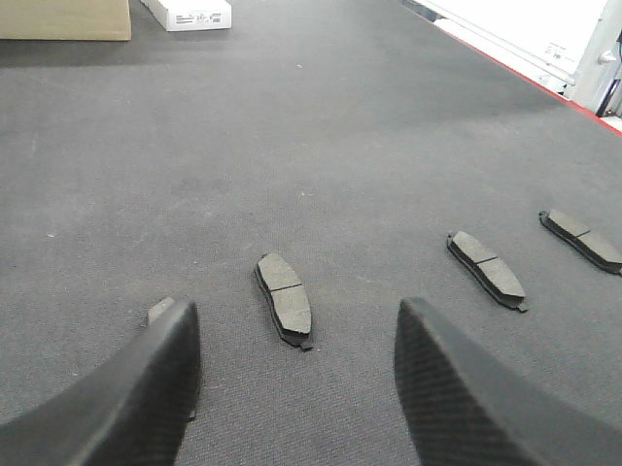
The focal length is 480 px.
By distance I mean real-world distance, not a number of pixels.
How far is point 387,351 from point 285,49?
73.6 cm

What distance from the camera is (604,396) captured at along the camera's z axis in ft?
1.36

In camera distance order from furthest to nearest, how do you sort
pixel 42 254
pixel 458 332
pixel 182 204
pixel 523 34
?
pixel 523 34 > pixel 182 204 > pixel 42 254 > pixel 458 332

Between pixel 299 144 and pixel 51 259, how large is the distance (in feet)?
1.18

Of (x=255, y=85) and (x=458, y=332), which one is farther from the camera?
(x=255, y=85)

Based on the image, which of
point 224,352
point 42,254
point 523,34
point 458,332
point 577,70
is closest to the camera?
point 458,332

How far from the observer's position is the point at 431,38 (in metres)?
1.16

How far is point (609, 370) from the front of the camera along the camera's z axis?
437mm

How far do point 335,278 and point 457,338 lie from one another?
0.39 meters

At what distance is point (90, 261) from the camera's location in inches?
18.38

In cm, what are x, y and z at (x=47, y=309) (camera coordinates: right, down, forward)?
(-21.6, 8.3, 41.9)

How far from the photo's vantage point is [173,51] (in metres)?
0.91

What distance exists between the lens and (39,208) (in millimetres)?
520

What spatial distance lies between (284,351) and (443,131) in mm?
507

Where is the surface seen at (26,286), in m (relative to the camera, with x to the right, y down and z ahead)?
(-0.242, 0.066, 0.435)

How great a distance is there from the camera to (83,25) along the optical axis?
88.2 cm

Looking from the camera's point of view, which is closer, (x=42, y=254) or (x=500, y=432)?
(x=500, y=432)

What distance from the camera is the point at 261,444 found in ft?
1.15

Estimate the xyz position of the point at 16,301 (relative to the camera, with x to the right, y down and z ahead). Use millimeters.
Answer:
(-245, 77, 422)

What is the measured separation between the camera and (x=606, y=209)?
646 mm

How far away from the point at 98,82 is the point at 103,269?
434 mm

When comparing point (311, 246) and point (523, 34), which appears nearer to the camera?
point (311, 246)

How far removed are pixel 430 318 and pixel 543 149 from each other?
75.7 centimetres
